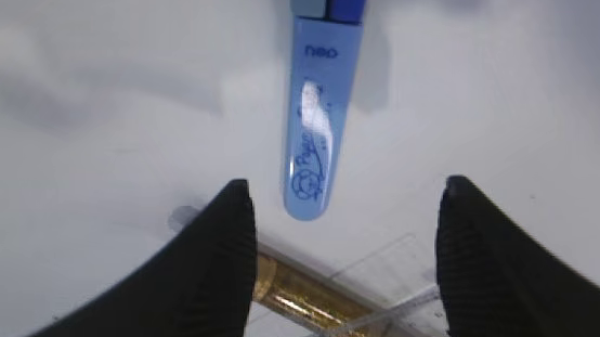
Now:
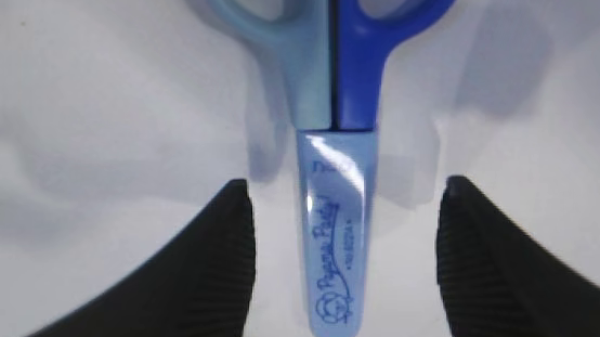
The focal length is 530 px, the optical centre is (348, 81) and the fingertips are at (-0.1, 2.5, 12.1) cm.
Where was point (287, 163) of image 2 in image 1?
[283, 44]
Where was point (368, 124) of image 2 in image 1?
[355, 18]
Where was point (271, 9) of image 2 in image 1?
out of view
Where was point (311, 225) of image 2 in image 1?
[296, 105]
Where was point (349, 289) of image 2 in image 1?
[322, 168]
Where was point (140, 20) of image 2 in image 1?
out of view
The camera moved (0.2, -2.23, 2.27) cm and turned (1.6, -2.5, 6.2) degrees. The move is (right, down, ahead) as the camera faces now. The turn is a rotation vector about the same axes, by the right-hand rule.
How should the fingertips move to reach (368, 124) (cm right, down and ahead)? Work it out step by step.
In image 1: (355, 18)
Lens distortion: small
With the camera's turn undone = (355, 18) rotated by (-1.6, 2.5, -6.2) degrees = (372, 31)
Parallax in y = 31 - 124 = -93 px
Pixels from centre = 31 - 81 = -50 px
Depth = (focal length * move down - pixels from centre * move ahead) / parallax = (530 * (-2.23) - (-50) * 2.27) / (-93) = (-1181.9 - (-113.5)) / (-93) = -1068.4 / (-93) = 11.5 cm
Right of the camera = (x - centre x) * depth / focal length = (368 - 348) * 11.5 / 530 = 0.4 cm
Down from the camera = (y - centre y) * depth / focal length = (124 - 81) * 11.5 / 530 = 0.9 cm
From the fingertips = (right, down, depth) - fingertips = (0.4, 0.9, 11.5) - (-0.1, 2.5, 12.1) = (0.5, -1.6, -0.6) cm
Between the fingers? maybe
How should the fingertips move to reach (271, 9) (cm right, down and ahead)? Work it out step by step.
In image 1: out of view, so can't triangulate
Estimated depth: about 10.9 cm
Right of the camera = (x - centre x) * depth / focal length = (271 - 348) * 10.9 / 530 = -1.6 cm
Down from the camera = (y - centre y) * depth / focal length = (9 - 81) * 10.9 / 530 = -1.5 cm
From the fingertips = (right, down, depth) - fingertips = (-1.6, -1.5, 10.9) - (-0.1, 2.5, 12.1) = (-1.5, -4.0, -1.2) cm
Between the fingers? no
